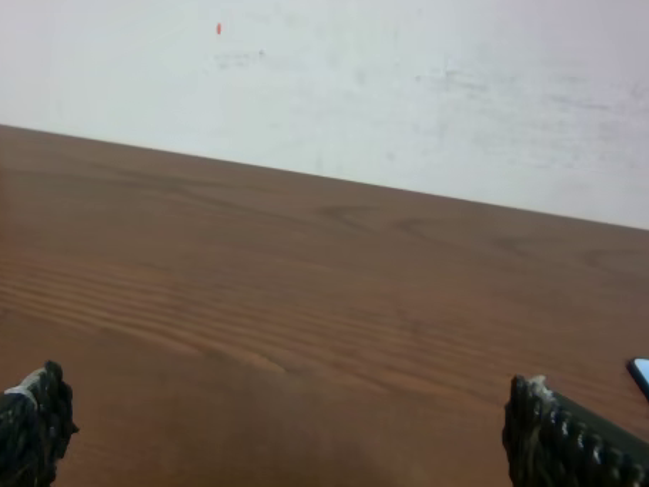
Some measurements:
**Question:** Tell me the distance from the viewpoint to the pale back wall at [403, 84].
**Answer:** From the lens, the pale back wall at [403, 84] is about 21.8in away.

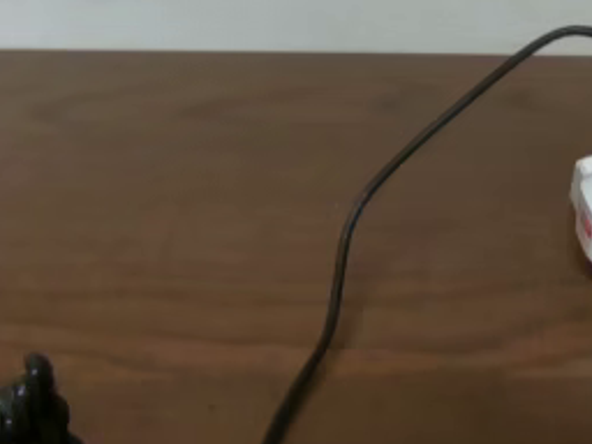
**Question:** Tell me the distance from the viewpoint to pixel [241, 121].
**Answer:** From the lens, pixel [241, 121] is about 20.8in away.

